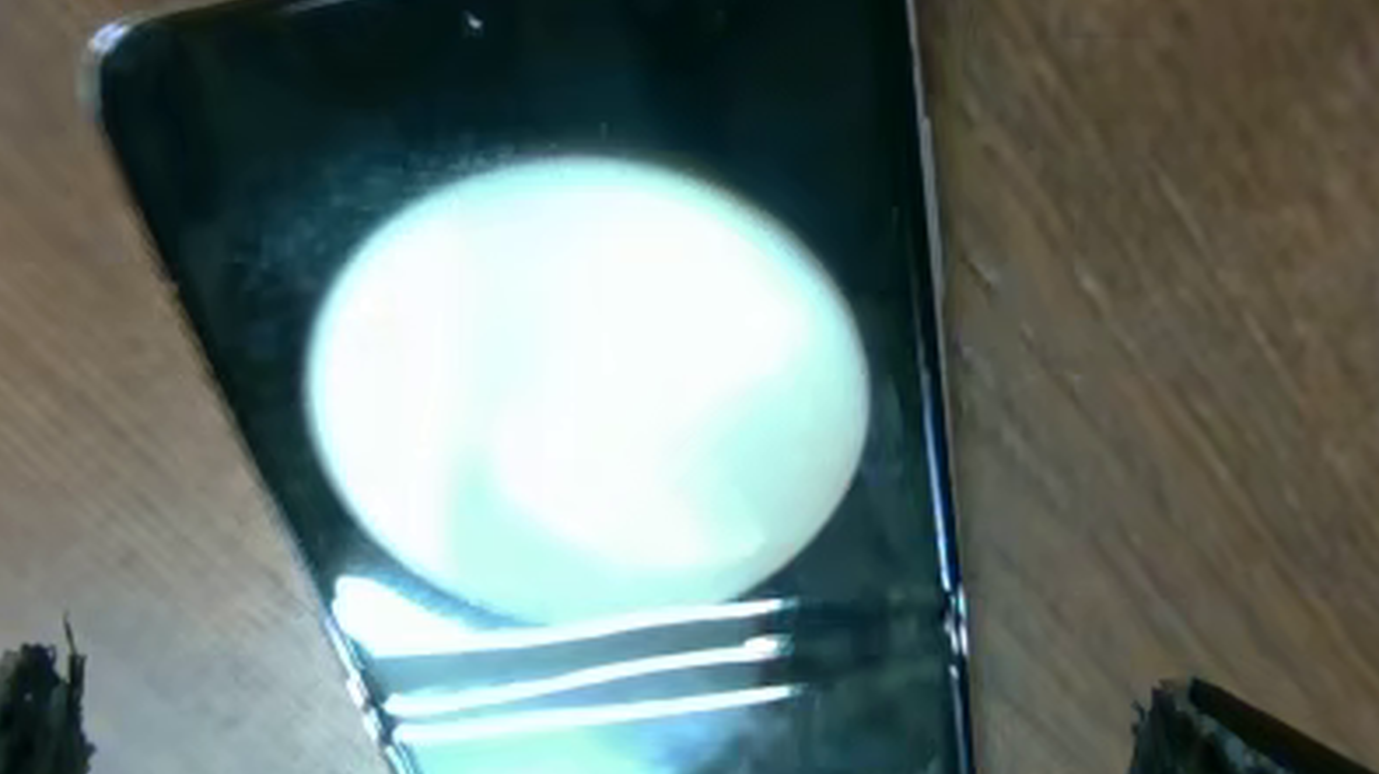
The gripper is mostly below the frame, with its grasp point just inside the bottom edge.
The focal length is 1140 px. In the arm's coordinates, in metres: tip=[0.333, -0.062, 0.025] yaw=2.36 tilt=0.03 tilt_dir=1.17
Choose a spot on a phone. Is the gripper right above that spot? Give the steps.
Phone: pixel (523, 159)
Spot straight below the gripper: (618, 517)
Offset right in the picture ≈ -0.008 m
Offset up in the picture ≈ 0.040 m
Picture right, in the arm's axes = (cos(yaw), sin(yaw)) = (cos(2.36), sin(2.36)) = (-0.710, 0.704)
Picture up, in the arm's axes = (-sin(yaw), cos(yaw)) = (-0.704, -0.710)
Move = offset right · picture right + offset up · picture up = -0.008 · (-0.710, 0.704) + 0.040 · (-0.704, -0.710) = (-0.022, -0.034) m
Target = tip + move = (0.333, -0.062) + (-0.022, -0.034) = (0.311, -0.096) m
Distance to move = √((-0.022)² + (-0.034)²) = 0.040 m
Lined up (within 0.02 m)? 0.040 ≥ 0.02, so no
